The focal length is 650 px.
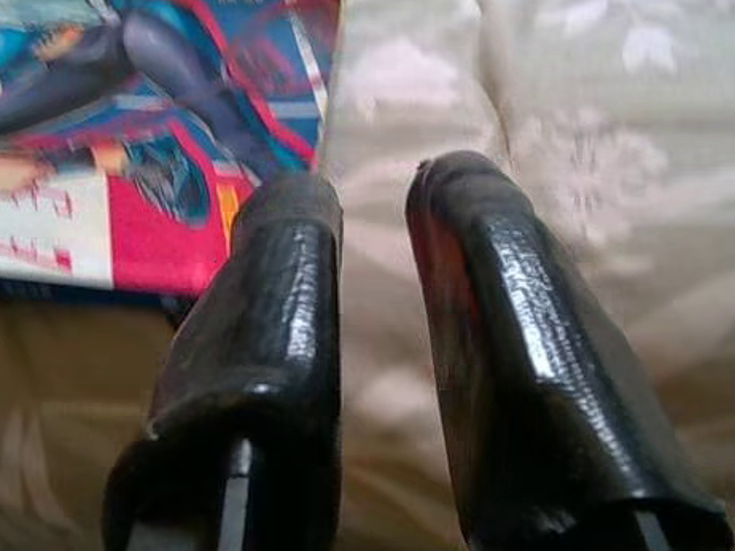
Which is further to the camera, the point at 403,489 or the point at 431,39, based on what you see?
the point at 431,39

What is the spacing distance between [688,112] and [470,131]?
0.083m

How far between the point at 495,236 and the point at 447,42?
0.656 ft

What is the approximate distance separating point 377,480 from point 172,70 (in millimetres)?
154

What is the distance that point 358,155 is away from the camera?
218 millimetres

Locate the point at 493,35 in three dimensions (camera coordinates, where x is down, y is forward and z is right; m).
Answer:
(-0.097, 0.256, 0.051)

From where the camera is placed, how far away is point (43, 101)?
0.694ft

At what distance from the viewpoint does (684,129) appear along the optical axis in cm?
22.8

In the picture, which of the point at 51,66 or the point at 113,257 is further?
the point at 51,66

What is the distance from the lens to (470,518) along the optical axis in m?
0.086

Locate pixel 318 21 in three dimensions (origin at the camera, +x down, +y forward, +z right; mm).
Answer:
(-93, 233, -18)

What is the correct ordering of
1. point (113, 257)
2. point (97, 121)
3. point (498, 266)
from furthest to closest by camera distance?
point (97, 121) → point (113, 257) → point (498, 266)

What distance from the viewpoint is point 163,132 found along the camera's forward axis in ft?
0.677

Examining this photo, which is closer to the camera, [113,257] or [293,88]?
[113,257]

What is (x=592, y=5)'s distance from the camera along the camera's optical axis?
26.8 centimetres

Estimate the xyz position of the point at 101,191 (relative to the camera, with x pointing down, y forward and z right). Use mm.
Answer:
(-25, 193, -82)

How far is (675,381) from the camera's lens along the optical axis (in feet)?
0.622

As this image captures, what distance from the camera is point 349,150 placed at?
21.8 centimetres

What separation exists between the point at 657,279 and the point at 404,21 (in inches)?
5.68

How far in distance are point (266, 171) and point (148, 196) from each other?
3.7 centimetres

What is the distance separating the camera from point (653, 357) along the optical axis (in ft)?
0.624

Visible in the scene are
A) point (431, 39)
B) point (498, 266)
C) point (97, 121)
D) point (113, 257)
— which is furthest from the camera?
point (431, 39)

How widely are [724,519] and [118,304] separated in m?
0.158
